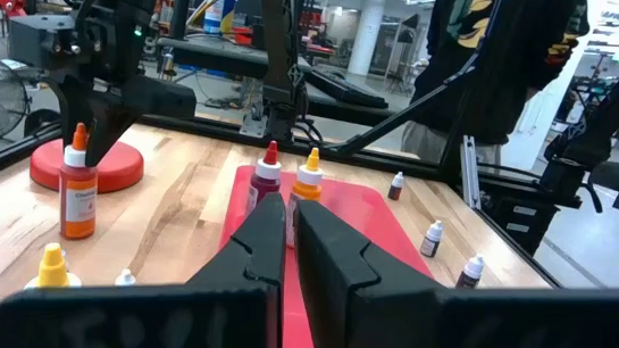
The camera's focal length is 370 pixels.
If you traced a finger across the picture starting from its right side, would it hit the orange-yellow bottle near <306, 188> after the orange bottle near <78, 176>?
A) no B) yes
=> A)
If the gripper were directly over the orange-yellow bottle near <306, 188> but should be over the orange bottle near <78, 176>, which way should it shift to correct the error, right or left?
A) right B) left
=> B)
